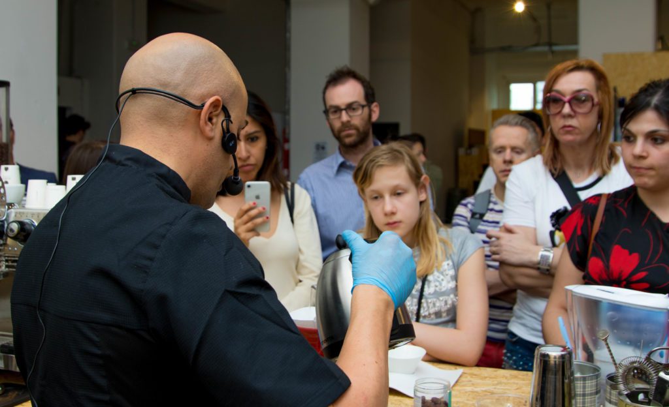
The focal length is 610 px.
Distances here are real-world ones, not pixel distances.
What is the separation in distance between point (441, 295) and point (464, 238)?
0.77 feet

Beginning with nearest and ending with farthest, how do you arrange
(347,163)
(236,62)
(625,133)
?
(625,133) → (347,163) → (236,62)

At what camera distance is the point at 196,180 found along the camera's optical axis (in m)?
1.08

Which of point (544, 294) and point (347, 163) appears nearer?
point (544, 294)

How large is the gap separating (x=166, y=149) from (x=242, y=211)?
1201 mm

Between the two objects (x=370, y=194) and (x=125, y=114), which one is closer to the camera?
(x=125, y=114)

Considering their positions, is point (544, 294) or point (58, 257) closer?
point (58, 257)

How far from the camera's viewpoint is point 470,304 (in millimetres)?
1983

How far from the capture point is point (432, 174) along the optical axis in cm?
826

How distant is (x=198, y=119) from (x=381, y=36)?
29.9 ft

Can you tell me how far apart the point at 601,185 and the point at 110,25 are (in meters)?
6.46

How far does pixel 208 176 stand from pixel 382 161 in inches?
43.7

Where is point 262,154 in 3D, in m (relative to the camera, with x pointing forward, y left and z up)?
(2.42, 0.28, 0.19)

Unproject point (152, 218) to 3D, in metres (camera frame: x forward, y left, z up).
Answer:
(0.92, 0.27, -0.02)

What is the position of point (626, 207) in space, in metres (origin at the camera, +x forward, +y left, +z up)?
(1.81, -0.87, -0.01)

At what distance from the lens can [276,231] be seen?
93.2 inches

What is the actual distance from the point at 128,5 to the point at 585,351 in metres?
7.20

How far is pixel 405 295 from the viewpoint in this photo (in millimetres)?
1180

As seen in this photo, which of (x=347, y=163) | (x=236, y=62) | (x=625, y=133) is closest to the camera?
(x=625, y=133)

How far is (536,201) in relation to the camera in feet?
7.47

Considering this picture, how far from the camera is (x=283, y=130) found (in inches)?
255

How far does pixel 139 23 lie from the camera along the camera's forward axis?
7.50 meters

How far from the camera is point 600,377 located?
4.36ft
